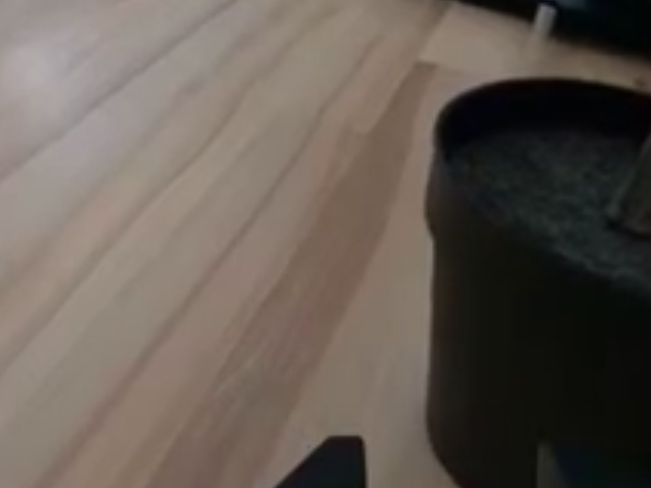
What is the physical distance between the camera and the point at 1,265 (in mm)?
352

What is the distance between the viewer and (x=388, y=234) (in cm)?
41.2

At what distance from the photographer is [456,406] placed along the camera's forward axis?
0.296 m

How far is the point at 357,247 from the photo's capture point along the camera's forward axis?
402 millimetres

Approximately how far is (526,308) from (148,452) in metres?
0.118

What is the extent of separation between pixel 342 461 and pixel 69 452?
0.673ft

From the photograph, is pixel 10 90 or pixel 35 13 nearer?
pixel 10 90

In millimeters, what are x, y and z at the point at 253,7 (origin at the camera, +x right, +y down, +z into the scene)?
(-42, -138, 600)

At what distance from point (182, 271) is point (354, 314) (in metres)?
0.065

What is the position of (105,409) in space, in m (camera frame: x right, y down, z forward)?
(-0.066, 0.050, 0.301)

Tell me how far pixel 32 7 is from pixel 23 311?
10.37 inches

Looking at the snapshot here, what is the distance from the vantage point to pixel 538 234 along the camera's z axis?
264 millimetres

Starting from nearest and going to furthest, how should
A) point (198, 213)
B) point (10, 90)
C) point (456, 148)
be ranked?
1. point (456, 148)
2. point (198, 213)
3. point (10, 90)

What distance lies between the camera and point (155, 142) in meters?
0.445

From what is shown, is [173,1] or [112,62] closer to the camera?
[112,62]

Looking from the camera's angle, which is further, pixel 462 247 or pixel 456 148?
pixel 456 148

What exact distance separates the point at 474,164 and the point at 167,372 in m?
0.118

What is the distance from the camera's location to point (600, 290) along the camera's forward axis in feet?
0.773

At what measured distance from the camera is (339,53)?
564 millimetres

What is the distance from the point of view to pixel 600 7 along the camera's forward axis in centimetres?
64.0

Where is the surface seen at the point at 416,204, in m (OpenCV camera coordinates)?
(0.040, -0.017, 0.438)

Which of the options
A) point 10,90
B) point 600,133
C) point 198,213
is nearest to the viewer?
point 600,133

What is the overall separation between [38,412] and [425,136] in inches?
10.24
